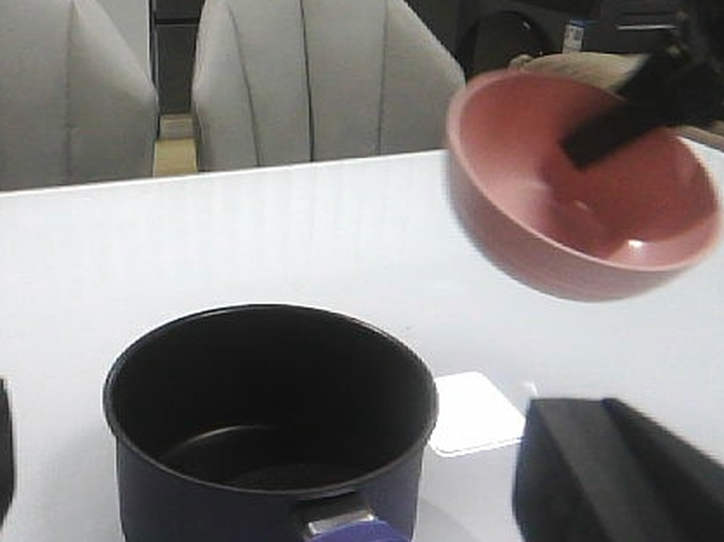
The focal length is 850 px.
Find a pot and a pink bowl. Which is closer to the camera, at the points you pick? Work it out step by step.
Pot: pixel (273, 423), depth ≈ 53.2 cm
Pink bowl: pixel (608, 230), depth ≈ 44.2 cm
Compare the depths: 44.2 < 53.2
Answer: pink bowl
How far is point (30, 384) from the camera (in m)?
0.585
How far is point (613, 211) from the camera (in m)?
0.443
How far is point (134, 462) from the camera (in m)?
0.395
